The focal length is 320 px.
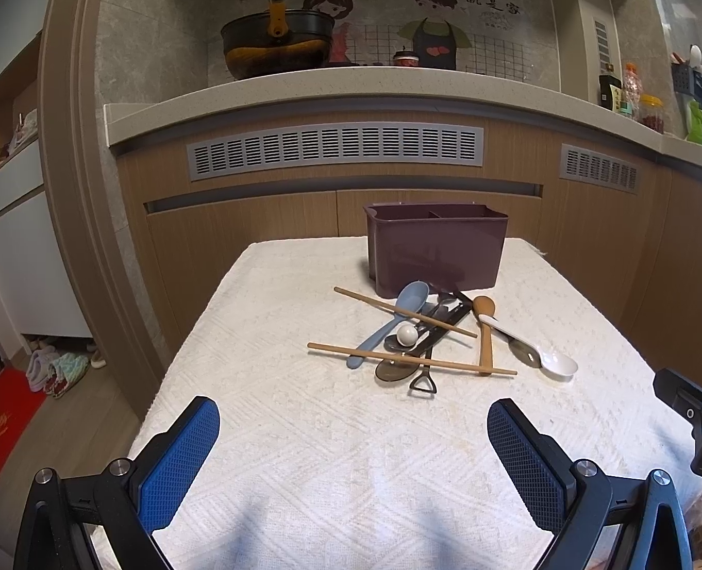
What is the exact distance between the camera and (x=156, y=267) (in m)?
0.671

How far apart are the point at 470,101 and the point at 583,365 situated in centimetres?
49.2

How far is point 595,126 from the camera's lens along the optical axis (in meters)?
0.471

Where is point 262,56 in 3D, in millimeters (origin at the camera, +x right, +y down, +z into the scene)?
(-214, -559, 603)

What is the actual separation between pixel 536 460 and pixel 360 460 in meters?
0.163

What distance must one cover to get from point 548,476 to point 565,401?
230 millimetres

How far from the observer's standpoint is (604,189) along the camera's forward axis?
1.821 ft

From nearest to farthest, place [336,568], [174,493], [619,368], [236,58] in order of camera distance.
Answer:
[174,493] → [336,568] → [619,368] → [236,58]

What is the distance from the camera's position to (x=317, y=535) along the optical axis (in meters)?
0.150

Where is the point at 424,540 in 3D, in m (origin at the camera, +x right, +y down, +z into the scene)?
(0.046, 0.155, 0.143)

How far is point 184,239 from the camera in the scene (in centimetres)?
64.1

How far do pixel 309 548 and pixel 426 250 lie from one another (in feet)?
1.106

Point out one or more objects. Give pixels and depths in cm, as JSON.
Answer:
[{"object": "holder", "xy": [436, 250], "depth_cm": 38.6}]

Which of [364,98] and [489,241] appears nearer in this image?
[489,241]

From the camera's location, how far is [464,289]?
0.419 meters

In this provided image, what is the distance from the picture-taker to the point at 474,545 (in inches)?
5.28

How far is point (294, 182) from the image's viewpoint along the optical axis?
59.7 cm
